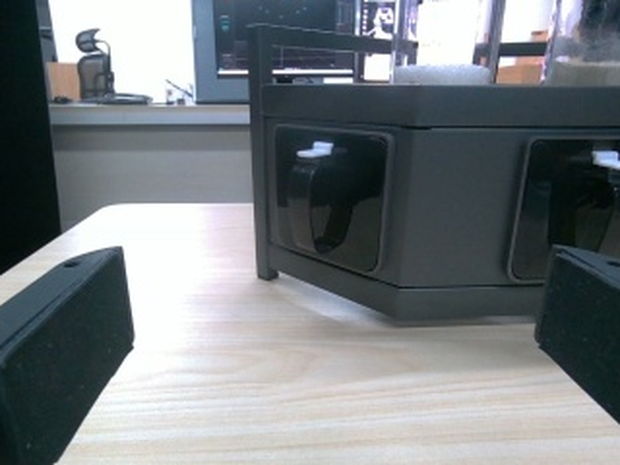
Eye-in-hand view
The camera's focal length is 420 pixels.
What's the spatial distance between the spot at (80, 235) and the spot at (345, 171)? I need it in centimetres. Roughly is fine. About 33 cm.
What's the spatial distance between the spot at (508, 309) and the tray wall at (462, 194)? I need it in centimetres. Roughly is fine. About 8 cm.
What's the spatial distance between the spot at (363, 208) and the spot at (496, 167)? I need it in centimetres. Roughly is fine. About 8 cm.
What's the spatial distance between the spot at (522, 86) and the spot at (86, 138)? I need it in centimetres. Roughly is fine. About 162 cm.
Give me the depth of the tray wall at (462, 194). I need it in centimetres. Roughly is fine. Its depth is about 23 cm.
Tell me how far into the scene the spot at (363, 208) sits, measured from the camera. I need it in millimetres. It's about 250 mm away.
